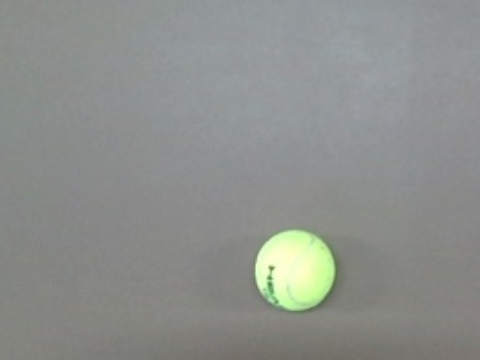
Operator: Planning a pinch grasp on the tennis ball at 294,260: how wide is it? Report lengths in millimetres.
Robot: 64 millimetres wide.
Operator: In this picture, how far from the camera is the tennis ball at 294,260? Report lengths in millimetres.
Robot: Depth: 565 millimetres.
